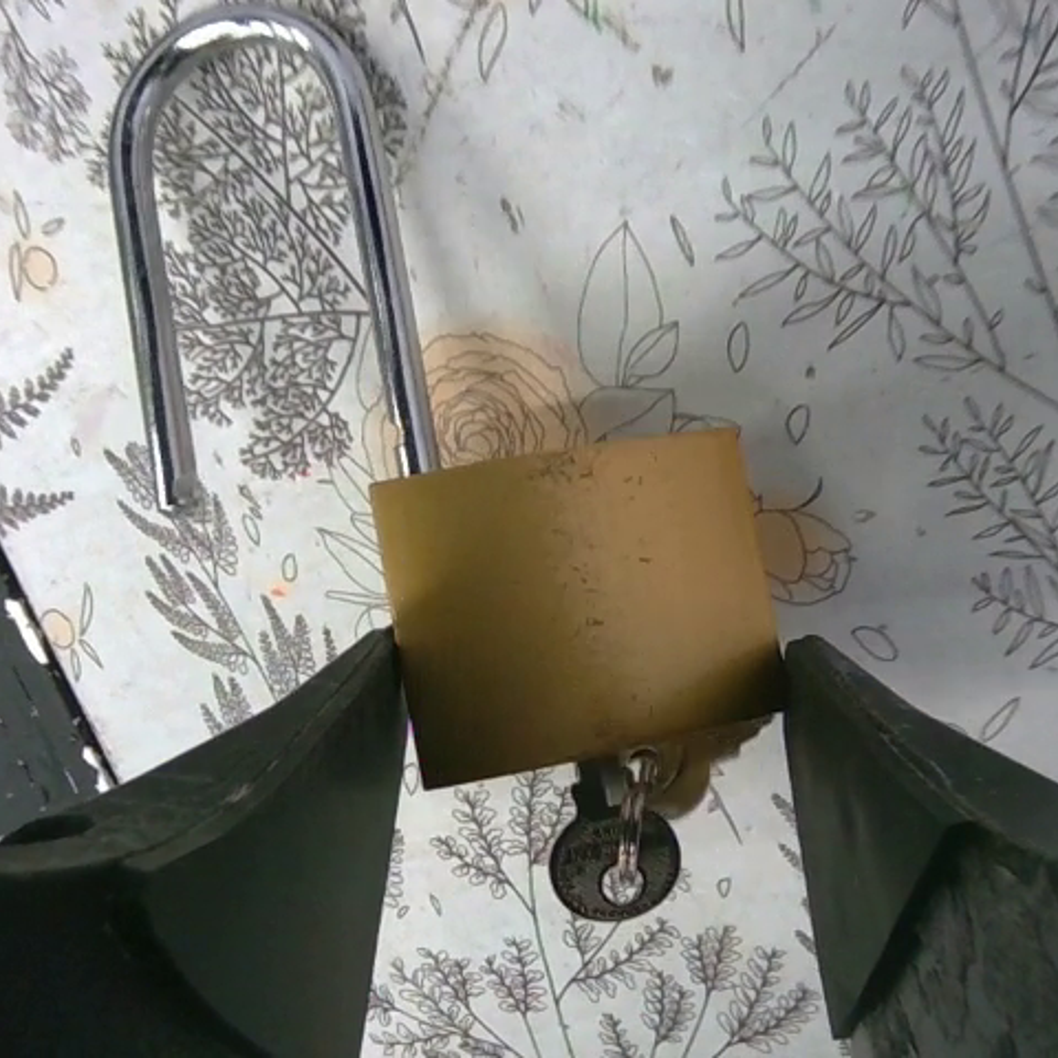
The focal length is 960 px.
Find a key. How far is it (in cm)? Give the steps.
Pixel: (618, 847)
Edge pixels: (551, 856), (671, 826)
Size in pixels = √((671 − 551)² + (856 − 826)²) = 124 px
Real size ≈ 1.9 cm
Distance = focal length × real size / size in pixels = 960 × 1.9 / 124 = 14.7 cm
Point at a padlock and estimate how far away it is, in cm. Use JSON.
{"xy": [578, 600], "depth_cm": 13.6}
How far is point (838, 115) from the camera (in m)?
0.140
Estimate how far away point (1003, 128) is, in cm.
13.6
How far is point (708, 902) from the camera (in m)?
0.182
